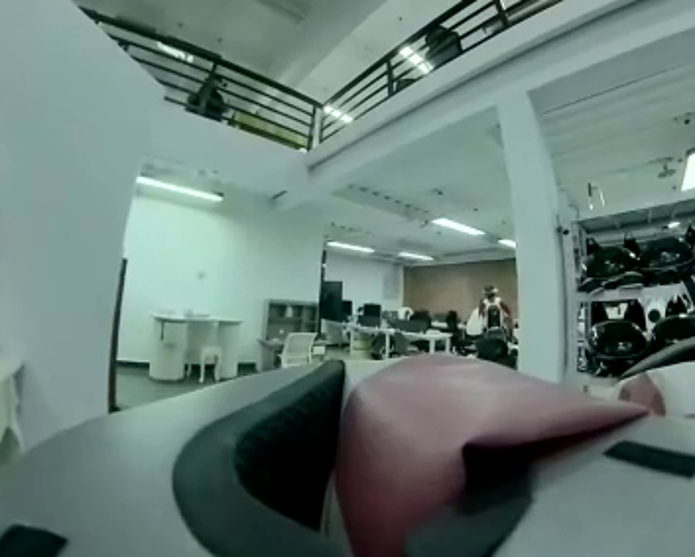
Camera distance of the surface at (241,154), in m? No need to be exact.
2.89 m
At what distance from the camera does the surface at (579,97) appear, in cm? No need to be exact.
160 cm
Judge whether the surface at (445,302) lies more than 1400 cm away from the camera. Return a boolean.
false
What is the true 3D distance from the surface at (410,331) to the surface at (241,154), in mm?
4467 mm
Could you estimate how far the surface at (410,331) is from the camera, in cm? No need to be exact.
585 cm
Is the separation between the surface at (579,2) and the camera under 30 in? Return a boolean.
false
